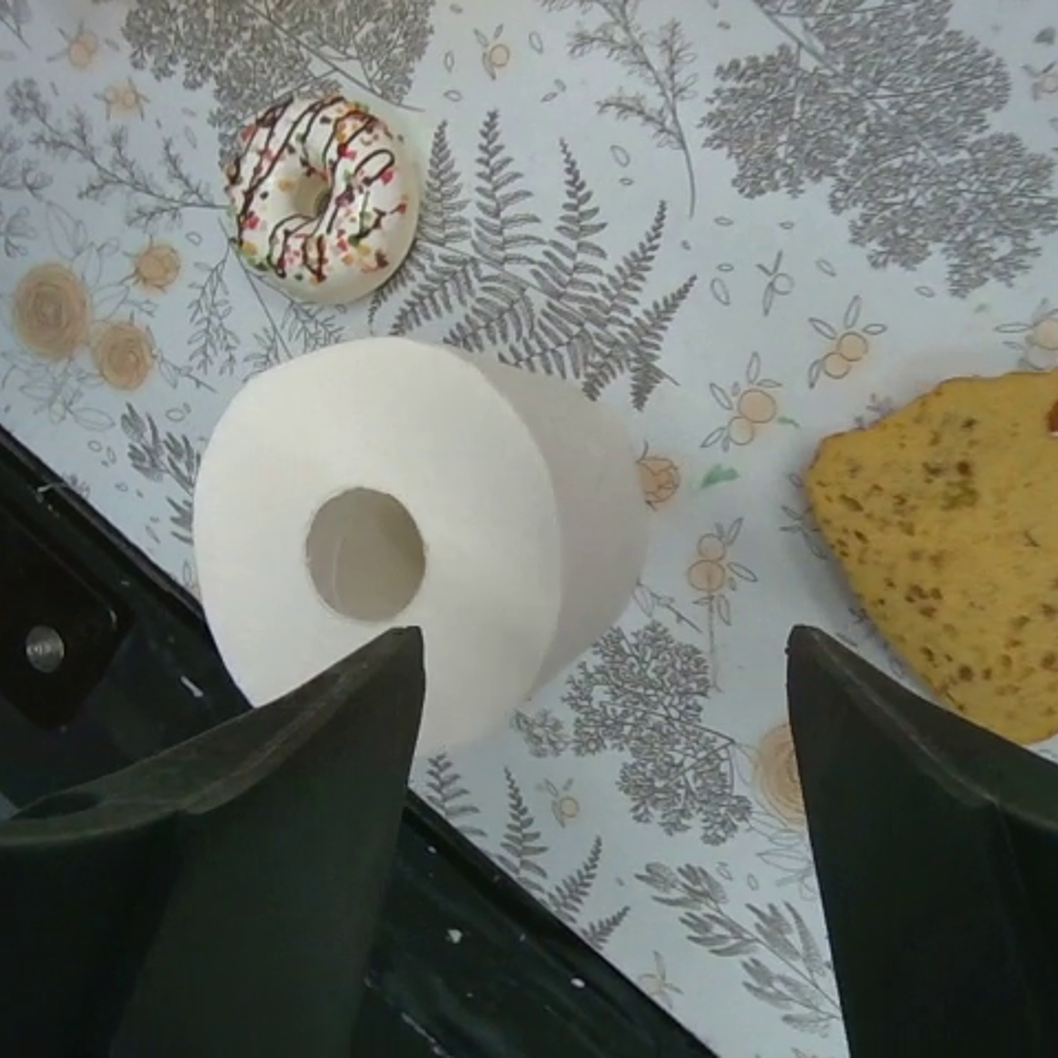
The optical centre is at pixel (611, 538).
Q1. Camera-frame coordinates of the bread slice (x right, y down, z forward), in cm?
A1. (11.7, 0.5, 25.8)

Q2. What translation vector, in cm, points from the camera to the doughnut? Axes: x right, y down, z forward.
A2. (-10.3, -12.8, 30.3)

